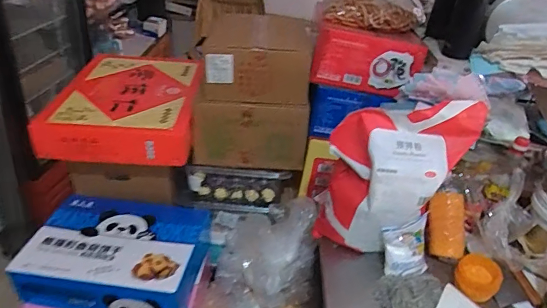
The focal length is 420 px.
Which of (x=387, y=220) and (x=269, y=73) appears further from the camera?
(x=269, y=73)

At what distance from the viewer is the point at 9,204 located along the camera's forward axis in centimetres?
191.4

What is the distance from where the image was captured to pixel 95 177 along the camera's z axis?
1.162m

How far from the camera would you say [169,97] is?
3.733ft

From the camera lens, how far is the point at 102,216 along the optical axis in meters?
1.120

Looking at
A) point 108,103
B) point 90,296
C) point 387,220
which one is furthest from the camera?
point 108,103

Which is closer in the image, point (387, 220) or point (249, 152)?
point (387, 220)

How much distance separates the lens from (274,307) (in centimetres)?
107.4

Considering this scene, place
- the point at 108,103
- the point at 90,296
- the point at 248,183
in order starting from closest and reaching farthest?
the point at 90,296
the point at 108,103
the point at 248,183

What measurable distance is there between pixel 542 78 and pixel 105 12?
217.6 centimetres

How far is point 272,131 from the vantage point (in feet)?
3.600

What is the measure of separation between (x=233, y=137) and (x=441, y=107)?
52.8 centimetres

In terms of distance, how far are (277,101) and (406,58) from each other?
0.331 metres

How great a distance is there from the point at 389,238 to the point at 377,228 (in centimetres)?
3.4

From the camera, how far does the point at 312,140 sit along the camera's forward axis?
110.2cm

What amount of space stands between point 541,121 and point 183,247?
1.048 metres

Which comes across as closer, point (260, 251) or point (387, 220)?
point (387, 220)

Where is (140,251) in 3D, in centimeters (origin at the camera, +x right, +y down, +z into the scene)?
(-32.0, 23.5, 100.7)

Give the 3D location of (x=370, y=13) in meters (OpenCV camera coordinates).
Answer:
(0.246, -0.354, 1.060)

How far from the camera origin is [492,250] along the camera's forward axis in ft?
2.866

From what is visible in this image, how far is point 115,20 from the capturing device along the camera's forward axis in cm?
256.0

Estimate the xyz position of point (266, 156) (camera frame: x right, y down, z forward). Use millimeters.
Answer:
(-18, 7, 1122)

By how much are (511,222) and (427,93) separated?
33.5cm
